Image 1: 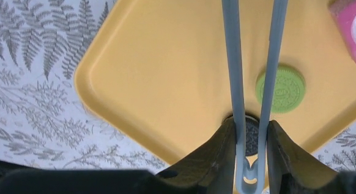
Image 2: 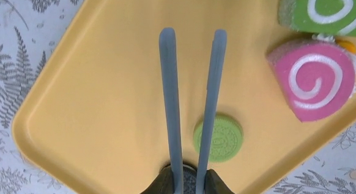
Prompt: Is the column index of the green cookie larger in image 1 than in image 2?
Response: yes

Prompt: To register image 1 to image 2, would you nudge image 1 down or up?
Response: down

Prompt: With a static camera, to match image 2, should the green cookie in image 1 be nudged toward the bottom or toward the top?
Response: toward the bottom

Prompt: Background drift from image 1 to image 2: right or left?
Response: left

